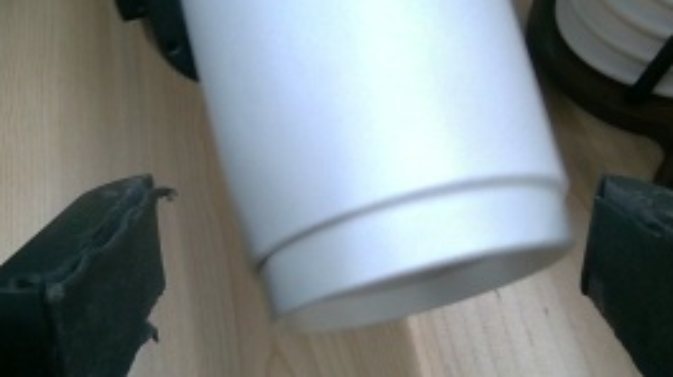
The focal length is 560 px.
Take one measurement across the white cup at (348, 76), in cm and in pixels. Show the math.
Actual span ≈ 6.0 cm
Opposite edges: (209, 116), (515, 29)
Span in pixels = √((515 − 209)² + (116 − 29)²) = 318 px
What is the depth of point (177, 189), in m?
0.22
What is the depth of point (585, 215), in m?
0.21
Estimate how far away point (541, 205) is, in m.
0.09
